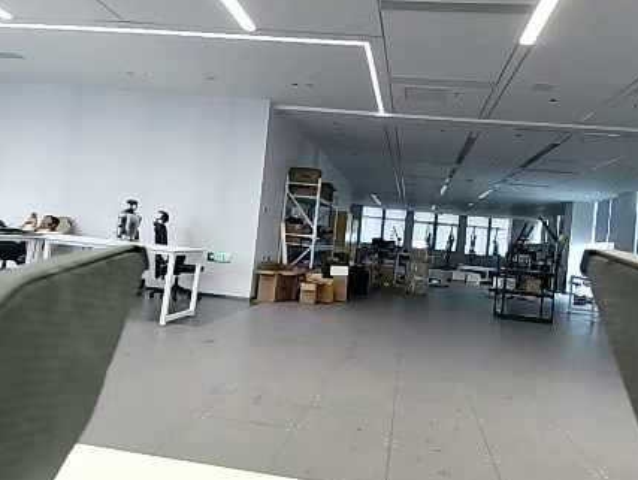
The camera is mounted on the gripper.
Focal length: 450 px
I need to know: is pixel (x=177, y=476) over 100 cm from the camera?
Nope
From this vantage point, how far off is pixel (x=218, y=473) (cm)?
44.7 cm
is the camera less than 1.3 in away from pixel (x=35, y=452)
Nope
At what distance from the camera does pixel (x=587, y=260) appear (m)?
0.084 m
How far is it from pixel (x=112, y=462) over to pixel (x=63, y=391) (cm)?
46.3 cm
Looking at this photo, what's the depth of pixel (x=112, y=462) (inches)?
18.2 in
